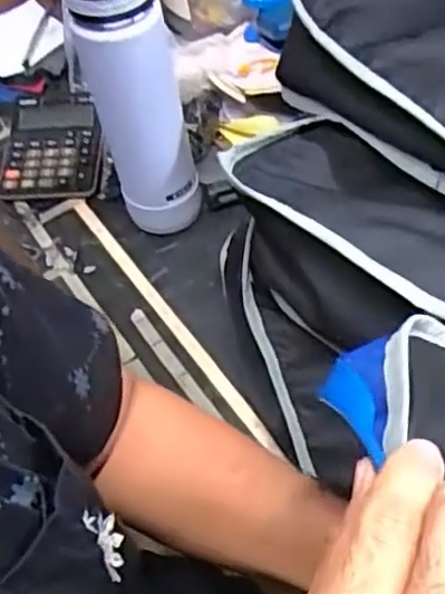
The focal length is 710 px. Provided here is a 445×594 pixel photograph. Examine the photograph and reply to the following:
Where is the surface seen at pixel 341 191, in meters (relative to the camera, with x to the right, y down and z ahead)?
(0.085, -0.073, 0.502)

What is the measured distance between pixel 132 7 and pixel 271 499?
38.8 cm

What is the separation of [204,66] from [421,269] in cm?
50.5

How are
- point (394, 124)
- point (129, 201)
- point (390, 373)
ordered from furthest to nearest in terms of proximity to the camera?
1. point (129, 201)
2. point (394, 124)
3. point (390, 373)

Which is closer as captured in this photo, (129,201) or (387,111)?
(387,111)

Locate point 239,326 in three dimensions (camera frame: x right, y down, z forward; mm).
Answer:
(16, 28, 649)

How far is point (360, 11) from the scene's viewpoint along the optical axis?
58.5 centimetres

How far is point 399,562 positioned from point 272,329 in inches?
14.81

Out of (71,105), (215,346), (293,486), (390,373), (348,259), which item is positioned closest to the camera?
(390,373)

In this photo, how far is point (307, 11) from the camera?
1.884ft

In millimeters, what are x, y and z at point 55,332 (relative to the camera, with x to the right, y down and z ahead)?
(-88, 20, 388)

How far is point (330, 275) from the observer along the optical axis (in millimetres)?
462

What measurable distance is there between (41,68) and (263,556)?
717 mm

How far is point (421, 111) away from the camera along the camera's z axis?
492mm

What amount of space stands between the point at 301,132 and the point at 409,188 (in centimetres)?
10.2

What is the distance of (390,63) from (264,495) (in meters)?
0.34

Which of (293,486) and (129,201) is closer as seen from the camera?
(293,486)

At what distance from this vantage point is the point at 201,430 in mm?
431

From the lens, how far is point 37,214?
0.78 m

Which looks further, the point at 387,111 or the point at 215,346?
the point at 215,346

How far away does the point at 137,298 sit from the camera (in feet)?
2.27

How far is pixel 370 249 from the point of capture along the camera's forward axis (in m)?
0.44

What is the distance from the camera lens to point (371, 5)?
586 millimetres
